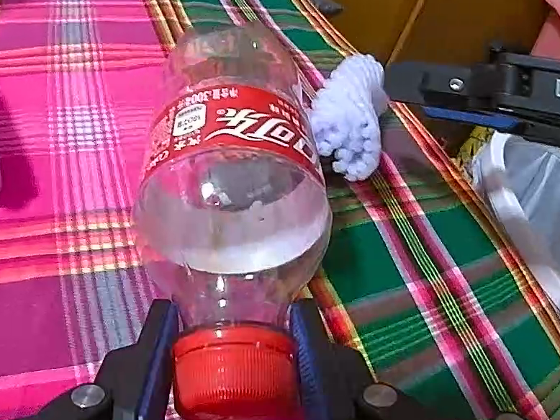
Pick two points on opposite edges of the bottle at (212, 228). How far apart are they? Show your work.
Actual size ≈ 5.4 cm
Edges: (136, 240), (329, 212)
Size in pixels = √((329 - 136)² + (240 - 212)²) = 195 px
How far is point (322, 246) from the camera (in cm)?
12.2
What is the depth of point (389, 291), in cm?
17.8
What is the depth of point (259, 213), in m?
0.111
